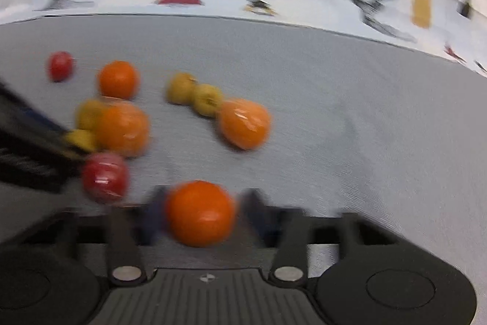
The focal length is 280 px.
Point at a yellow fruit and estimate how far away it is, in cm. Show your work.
Pixel: (181, 86)
Edge pixels: (177, 103), (185, 72)
Apparent size = √((185 - 177)² + (103 - 72)²) = 32 px
Real size ≈ 2.7 cm
Depth = focal length × real size / apparent size = 280 × 2.7 / 32 = 23.6 cm
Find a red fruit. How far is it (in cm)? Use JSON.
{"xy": [105, 174], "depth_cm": 15.2}
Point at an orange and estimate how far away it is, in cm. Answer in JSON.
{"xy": [199, 209], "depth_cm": 13.4}
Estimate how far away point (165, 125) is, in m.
0.21
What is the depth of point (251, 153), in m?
0.20
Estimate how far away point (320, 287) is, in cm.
5.0
